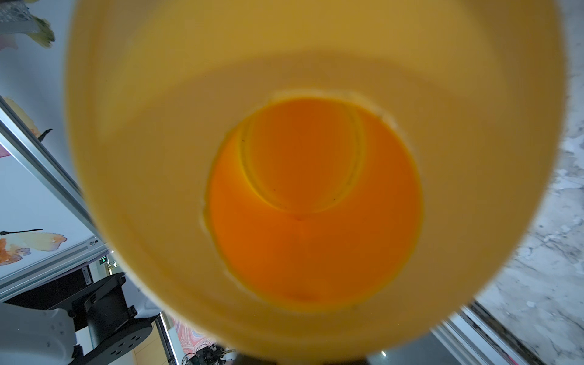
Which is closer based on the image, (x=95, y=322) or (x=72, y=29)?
(x=72, y=29)

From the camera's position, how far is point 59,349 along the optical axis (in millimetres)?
224

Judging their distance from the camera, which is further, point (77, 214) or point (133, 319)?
point (77, 214)

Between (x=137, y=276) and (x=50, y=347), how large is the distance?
0.30m

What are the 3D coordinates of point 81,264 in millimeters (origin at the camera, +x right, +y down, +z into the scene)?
(-488, 178, 472)

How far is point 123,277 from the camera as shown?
266 mm

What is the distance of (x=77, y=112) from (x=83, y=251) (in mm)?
600

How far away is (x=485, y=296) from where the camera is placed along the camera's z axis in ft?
0.77

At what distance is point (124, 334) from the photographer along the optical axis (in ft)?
0.81

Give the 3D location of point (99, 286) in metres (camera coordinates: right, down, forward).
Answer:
(-0.247, 0.125, 0.261)

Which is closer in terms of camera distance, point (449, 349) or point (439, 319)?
point (439, 319)

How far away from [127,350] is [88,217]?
32.9 cm

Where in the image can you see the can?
(315,189)

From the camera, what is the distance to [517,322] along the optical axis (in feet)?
0.72

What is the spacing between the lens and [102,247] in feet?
1.63

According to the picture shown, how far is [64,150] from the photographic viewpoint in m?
0.37

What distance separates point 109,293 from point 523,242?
45.9 cm

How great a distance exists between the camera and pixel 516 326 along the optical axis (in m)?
0.22
